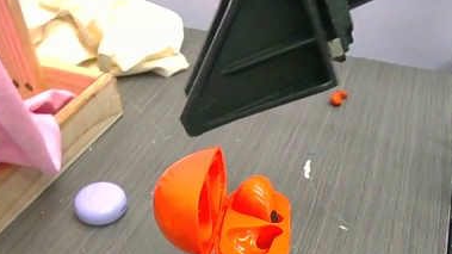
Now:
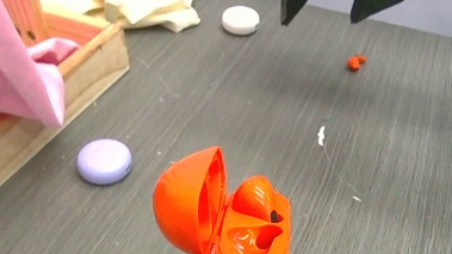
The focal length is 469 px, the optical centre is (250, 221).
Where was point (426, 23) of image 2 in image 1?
[404, 57]
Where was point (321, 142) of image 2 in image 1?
[307, 175]
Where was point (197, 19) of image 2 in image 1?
[186, 64]
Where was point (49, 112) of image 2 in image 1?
[46, 160]
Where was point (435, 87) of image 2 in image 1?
[415, 117]
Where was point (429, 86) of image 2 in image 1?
[409, 117]
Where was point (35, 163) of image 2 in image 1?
[34, 208]
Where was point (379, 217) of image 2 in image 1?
[365, 244]
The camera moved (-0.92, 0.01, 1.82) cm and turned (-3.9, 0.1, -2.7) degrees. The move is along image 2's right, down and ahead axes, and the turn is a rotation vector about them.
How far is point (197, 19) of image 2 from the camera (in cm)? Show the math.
In image 1: (186, 64)
Lens distortion: small
With the camera's turn undone = (186, 64) rotated by (3.9, -0.1, 2.7) degrees = (192, 25)
Parallax in y = 25 - 19 = 6 px, too small to triangulate
Estimated depth: about 61.6 cm
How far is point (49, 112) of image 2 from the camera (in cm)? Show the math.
In image 1: (46, 160)
Lens distortion: small
With the camera's turn undone = (46, 160) rotated by (3.9, -0.1, 2.7) degrees = (46, 117)
Parallax in y = 117 - 112 = 5 px, too small to triangulate
Estimated depth: about 36.7 cm
